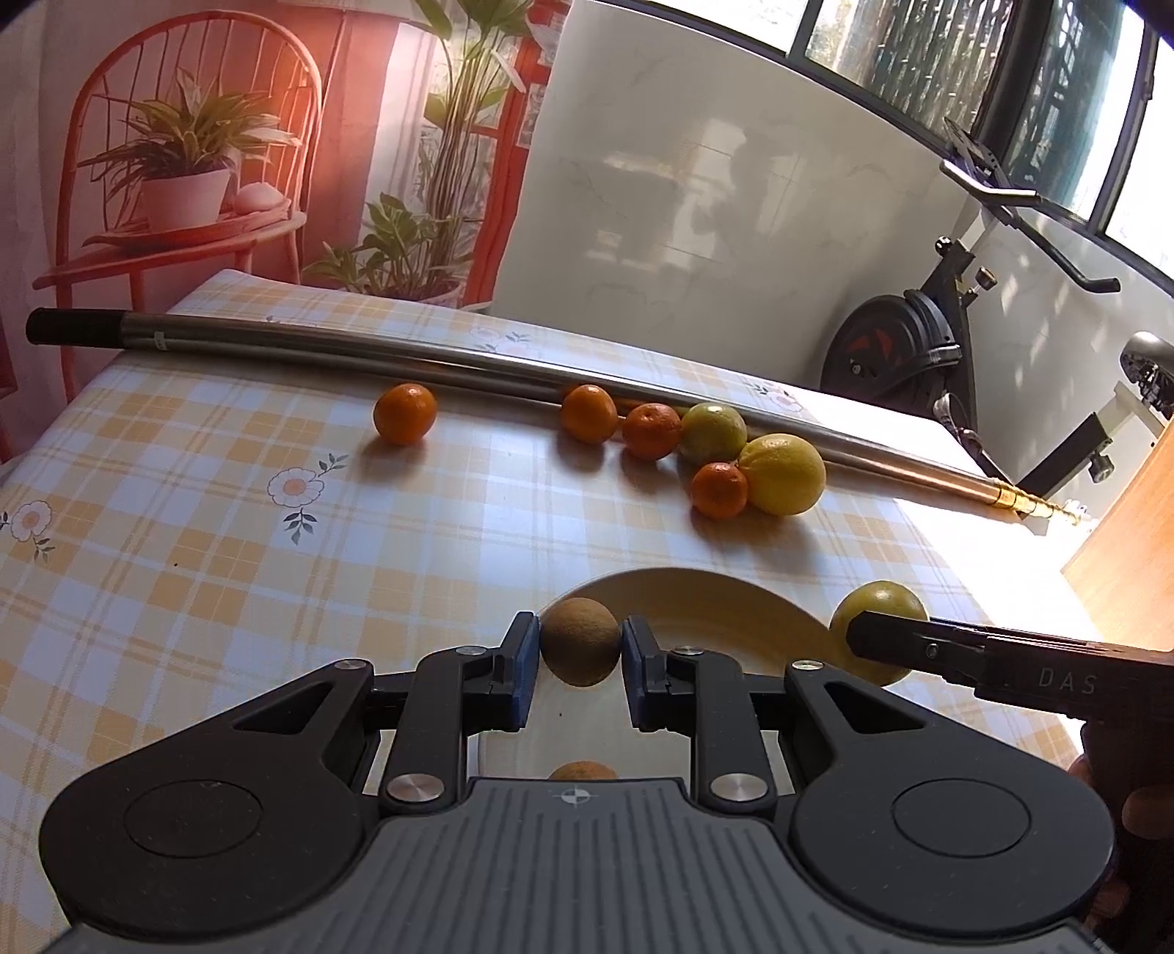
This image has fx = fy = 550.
(1) Which is narrower in reality: the tangerine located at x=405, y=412 or the big lemon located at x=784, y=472?
Solution: the tangerine
(2) Would a robot that picked up the tangerine and carried it to the small dull brownish fruit located at x=580, y=634 need to move it farther from the camera or closer to the camera?
Solution: closer
(3) Taking the green fruit located at x=711, y=428 as the reference point, is the tangerine to the right or to the left in the picture?
Solution: left
(4) Destination is the big lemon. Moving the small dull brownish fruit located at x=580, y=634 there: closer to the camera or farther from the camera?
Solution: farther
